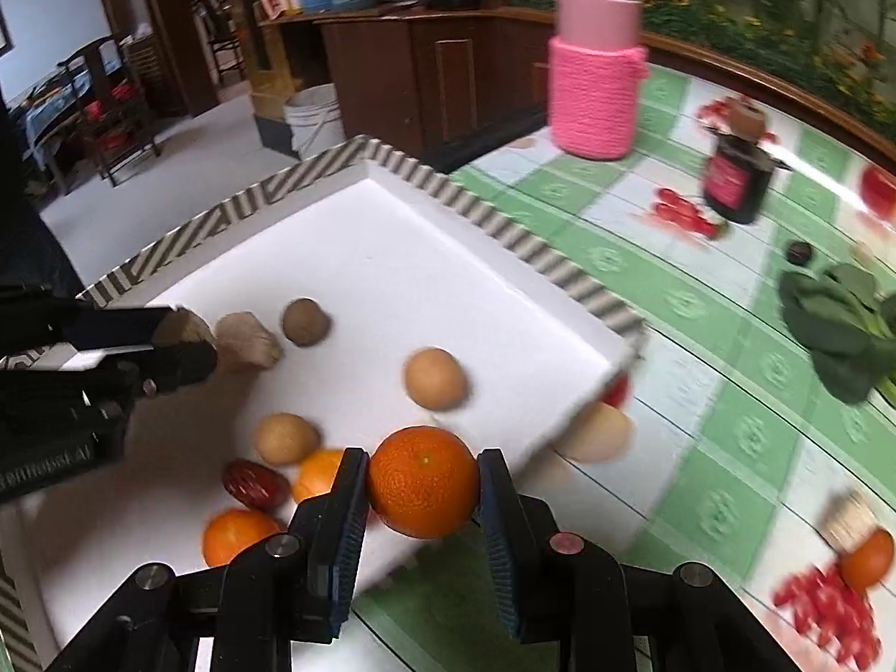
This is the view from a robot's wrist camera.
**teleop here, will the round brown fruit near <434, 376> fit between the pads at 4 cm open? Write 1 for yes and 0 for no.**
1

**So which is further, the tray near <362, 230> or the round brown fruit near <434, 376>?**
tray

**I'd like to know the distance between the round brown fruit near <434, 376> and the tray near <362, 230>. (in centimeters) Number only.**
13.1

